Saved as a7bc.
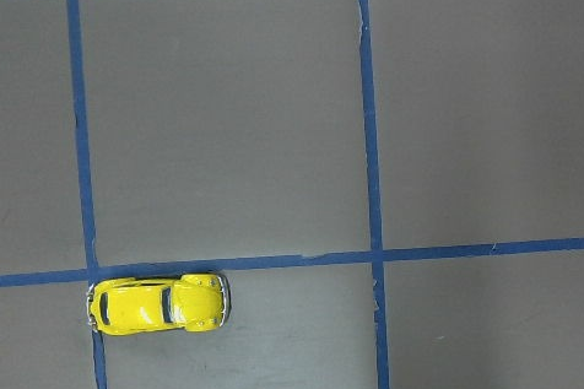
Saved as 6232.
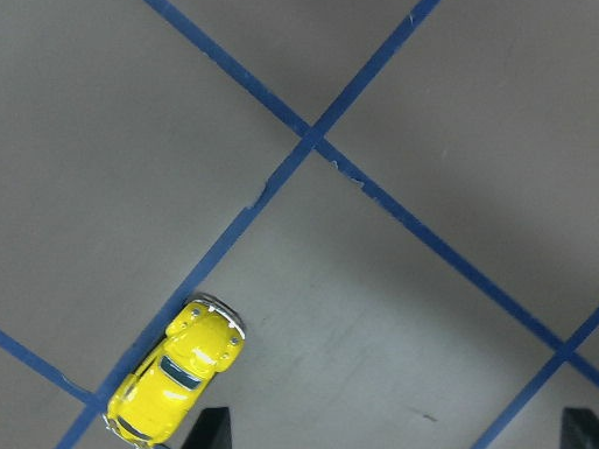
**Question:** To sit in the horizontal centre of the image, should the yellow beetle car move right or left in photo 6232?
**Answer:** right

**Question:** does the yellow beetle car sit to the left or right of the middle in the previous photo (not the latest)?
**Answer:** left

